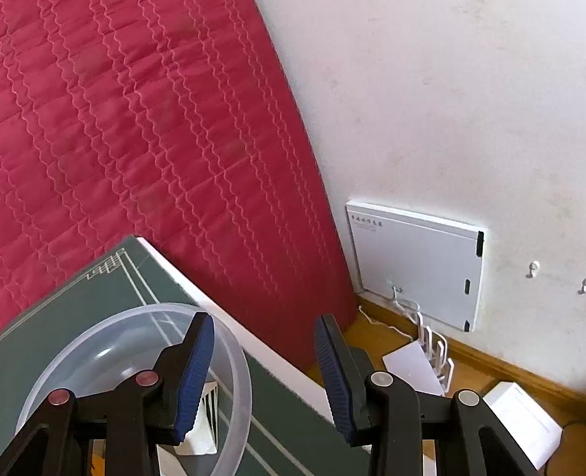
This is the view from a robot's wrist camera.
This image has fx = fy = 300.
The spot at pixel (389, 199) lies at roughly 75 cm from the camera.
The spot at pixel (314, 461) appears at a camera distance of 14 cm.
Measured from the camera, the spot at pixel (173, 427) is 6 cm away.
The depth at the spot at pixel (53, 42) is 34 cm.
The camera is separated from the spot at pixel (296, 320) by 88 cm.
